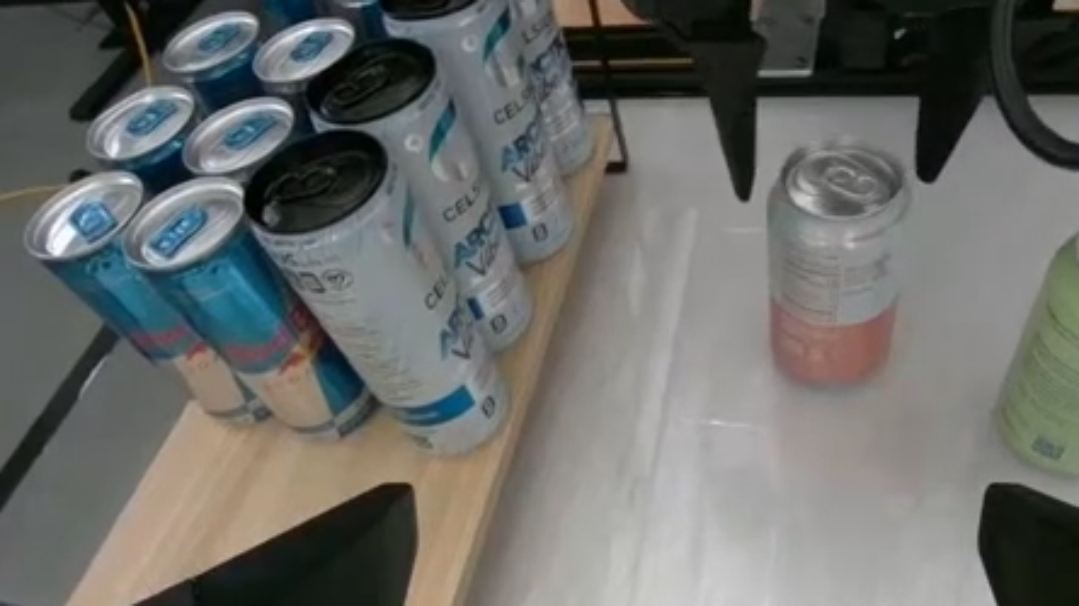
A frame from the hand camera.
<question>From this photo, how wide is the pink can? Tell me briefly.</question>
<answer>The pink can: about 5.4 cm.</answer>
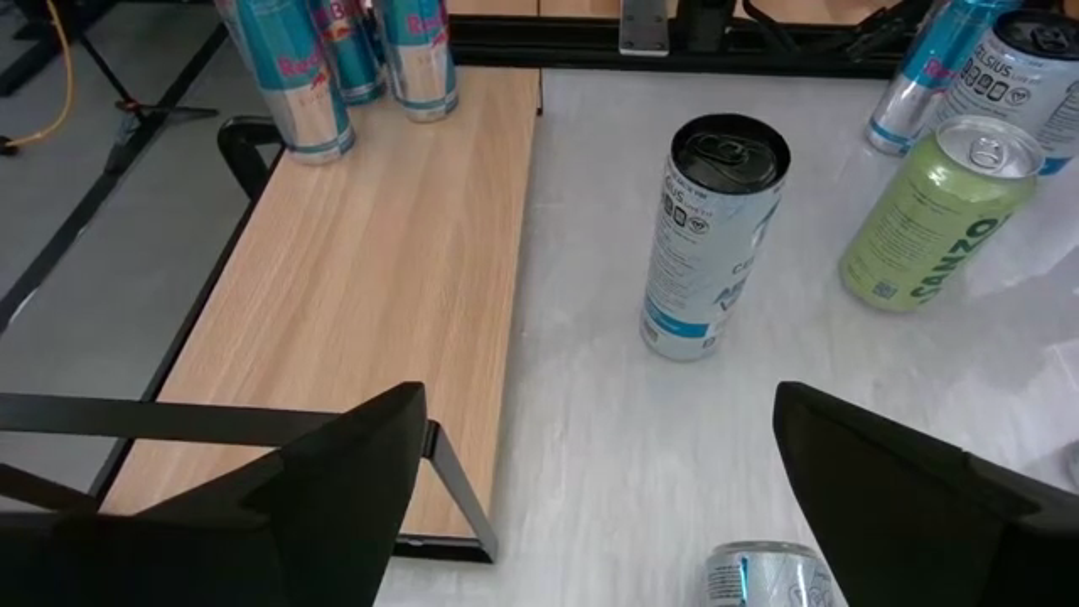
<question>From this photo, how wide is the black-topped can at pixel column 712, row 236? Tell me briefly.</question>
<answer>The black-topped can at pixel column 712, row 236: about 5.2 cm.</answer>
